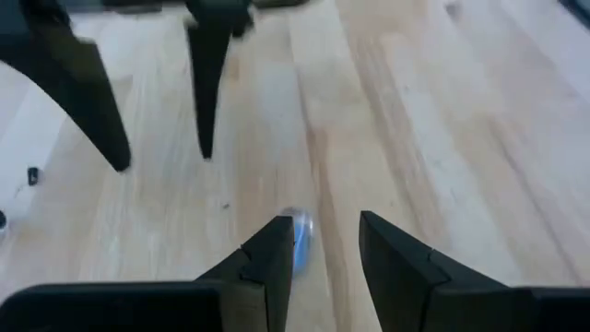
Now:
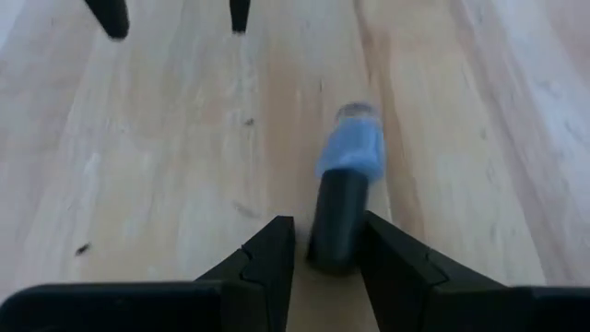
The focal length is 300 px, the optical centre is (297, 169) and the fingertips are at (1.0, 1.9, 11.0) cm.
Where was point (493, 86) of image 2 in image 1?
[401, 166]
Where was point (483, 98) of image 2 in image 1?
[393, 176]
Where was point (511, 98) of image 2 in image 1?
[413, 175]
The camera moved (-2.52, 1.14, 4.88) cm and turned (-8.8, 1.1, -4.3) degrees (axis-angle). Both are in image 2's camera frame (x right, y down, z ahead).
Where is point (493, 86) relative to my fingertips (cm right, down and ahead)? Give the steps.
In image 1: (401, 166)
Lens distortion: small
Without the rotation = (401, 166) rotated by (8.8, -1.1, 4.3) degrees = (397, 127)
Disparity in x = 397 - 493 = -96 px
Pixels from centre = 397 - 297 = 100 px
Depth = (focal length × move right - pixels from centre × move ahead) / disparity = (300 × (-2.52) - 100 × 4.88) / (-96) = (-756 - 488) / (-96) = -1244 / (-96) = 13.0 cm
Right of the camera ≈ 8.7 cm
Down from the camera ≈ -3.6 cm
From the fingertips = (right, down, depth) - fingertips = (8.7, -3.6, 13.0) - (1.0, 1.9, 11.0) = (7.7, -5.5, 2.0) cm
Between the fingers? no
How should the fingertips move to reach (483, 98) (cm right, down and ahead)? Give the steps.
In image 1: (393, 176)
Lens distortion: small
Without the rotation = (393, 176) rotated by (8.8, -1.1, 4.3) degrees = (388, 137)
Disparity in x = 388 - 483 = -95 px
Pixels from centre = 388 - 297 = 91 px
Depth = (focal length × move right - pixels from centre × move ahead) / disparity = (300 × (-2.52) - 91 × 4.88) / (-95) = (-756 - 444.08) / (-95) = -1200.08 / (-95) = 12.6 cm
Right of the camera = (x - centre x) × depth / focal length = (483 - 297) × 12.6 / 300 = 7.8 cm
Down from the camera = (y - centre y) × depth / focal length = (98 - 169) × 12.6 / 300 = -3.0 cm
From the fingertips = (right, down, depth) - fingertips = (7.8, -3.0, 12.6) - (1.0, 1.9, 11.0) = (6.8, -4.9, 1.6) cm
Between the fingers? no
